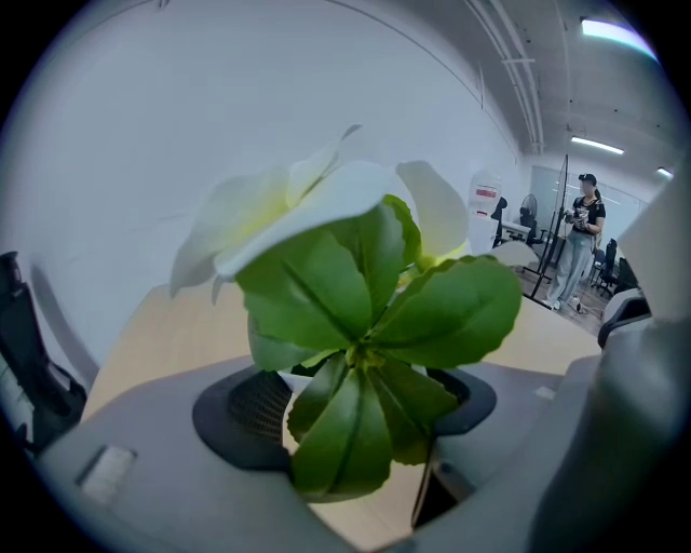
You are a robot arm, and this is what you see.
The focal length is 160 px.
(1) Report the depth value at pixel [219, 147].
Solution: Somewhere near 36.8 cm.
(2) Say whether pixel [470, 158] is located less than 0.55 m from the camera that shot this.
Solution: no
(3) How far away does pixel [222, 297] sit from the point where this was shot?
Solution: The camera is 34.1 cm from pixel [222, 297].
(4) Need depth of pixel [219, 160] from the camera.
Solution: Looks like 38.6 cm.
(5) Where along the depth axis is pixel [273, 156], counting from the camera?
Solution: Roughly 47.1 cm from the viewpoint.
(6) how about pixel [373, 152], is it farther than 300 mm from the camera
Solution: yes
